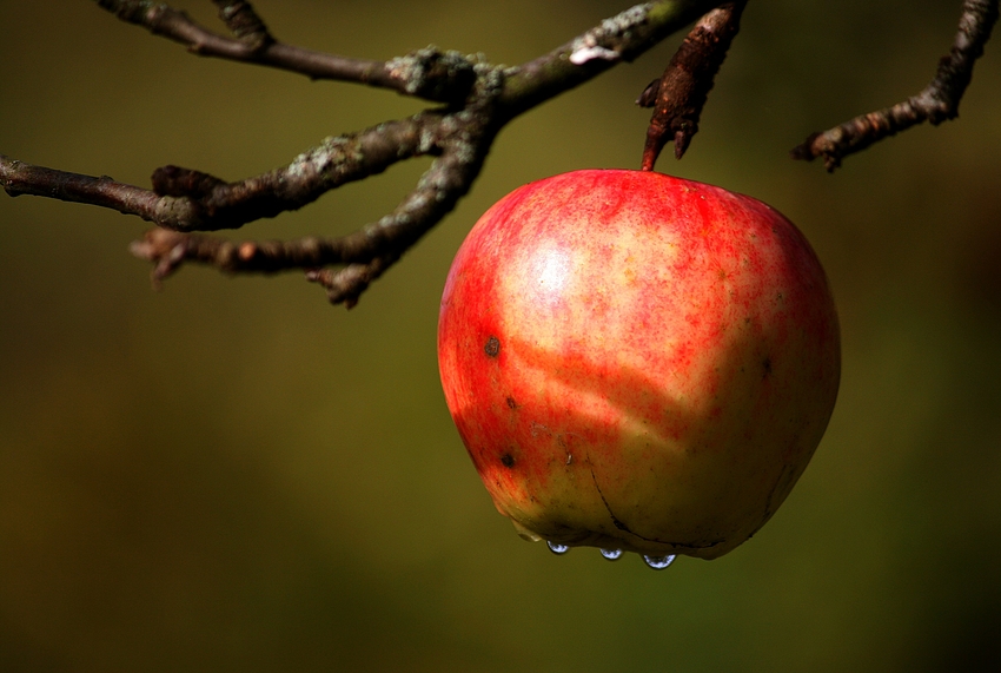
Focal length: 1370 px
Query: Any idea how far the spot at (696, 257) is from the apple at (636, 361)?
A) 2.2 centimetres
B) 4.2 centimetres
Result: A
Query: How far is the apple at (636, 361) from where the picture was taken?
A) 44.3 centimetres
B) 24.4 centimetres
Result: B
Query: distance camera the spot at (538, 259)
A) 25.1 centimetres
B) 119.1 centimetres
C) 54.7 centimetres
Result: A
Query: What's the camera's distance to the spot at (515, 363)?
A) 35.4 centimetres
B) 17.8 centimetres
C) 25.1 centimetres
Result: C
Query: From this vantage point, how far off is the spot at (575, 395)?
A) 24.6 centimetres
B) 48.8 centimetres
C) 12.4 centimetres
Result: A
